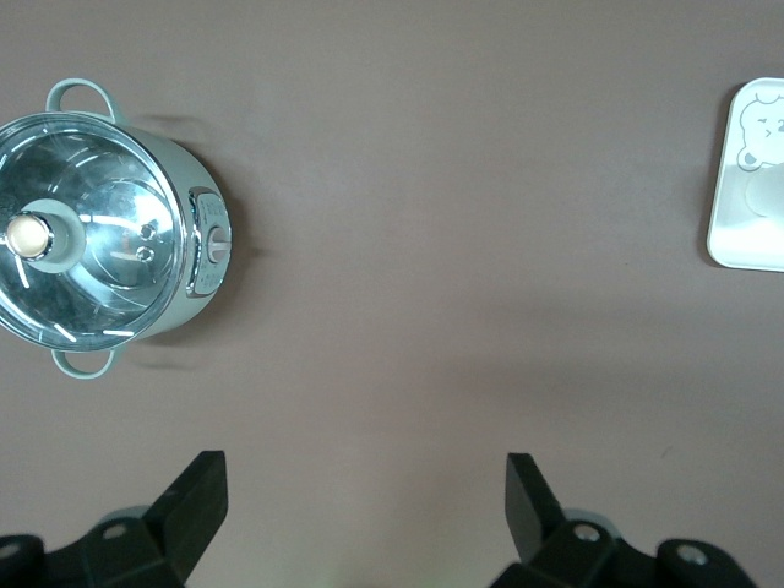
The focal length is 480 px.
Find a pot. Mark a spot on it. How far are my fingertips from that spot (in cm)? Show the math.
Where the fingertips would meet: at (366, 478), depth ~ 16.4 cm
Pot: at (115, 229), depth ~ 55.3 cm
Forward = object depth - fingertip depth = 55.3 - 16.4 = 38.9 cm
Right of the fingertips ~ -31.8 cm
Down from the fingertips ~ -14.4 cm
Distance = sqrt(forward**2 + right**2 + down**2) = sqrt(38.9**2 + (-31.8)**2 + (-14.4)**2) = 52.3 cm
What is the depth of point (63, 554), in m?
0.104
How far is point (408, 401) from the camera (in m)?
0.627
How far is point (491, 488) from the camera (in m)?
0.640
